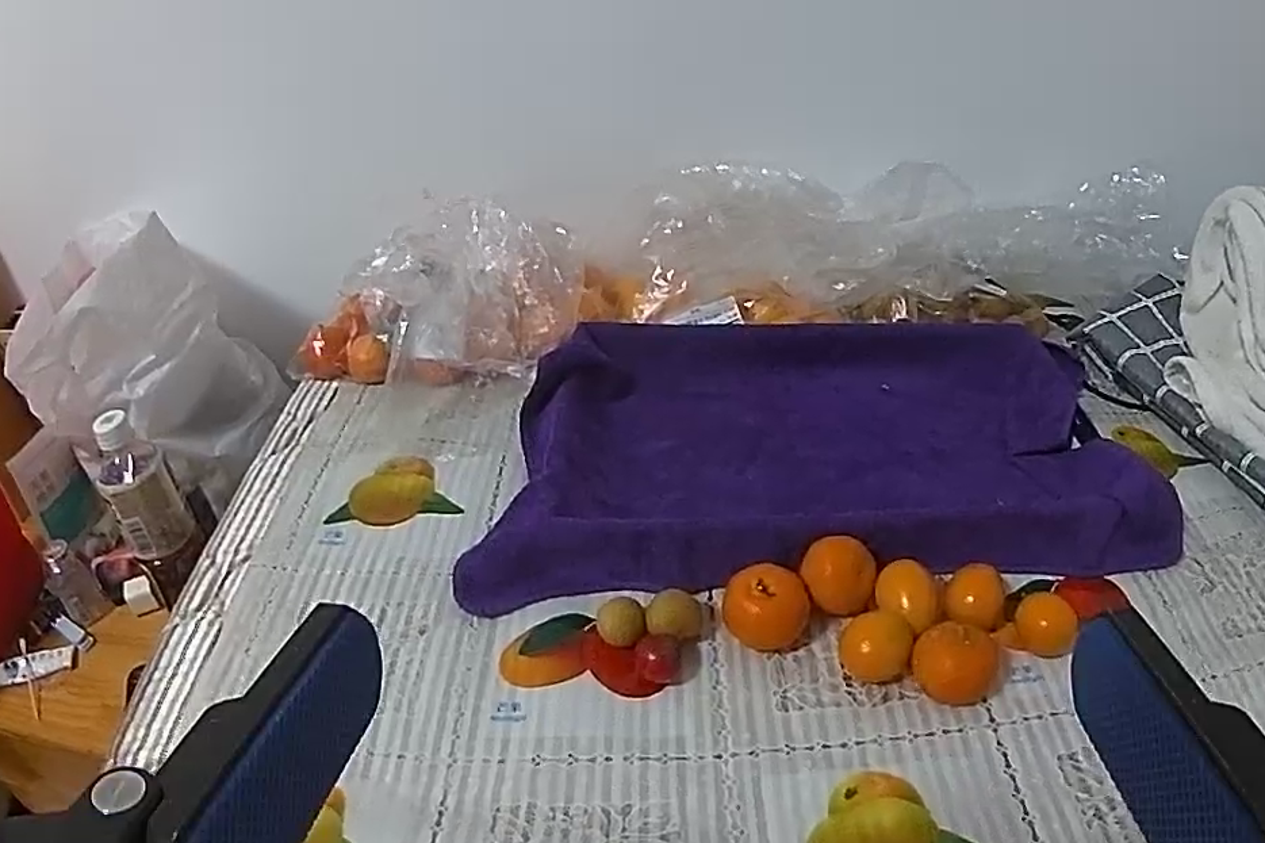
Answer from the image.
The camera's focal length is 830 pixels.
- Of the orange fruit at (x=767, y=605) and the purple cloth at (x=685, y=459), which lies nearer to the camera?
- the orange fruit
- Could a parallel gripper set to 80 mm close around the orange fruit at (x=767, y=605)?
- yes
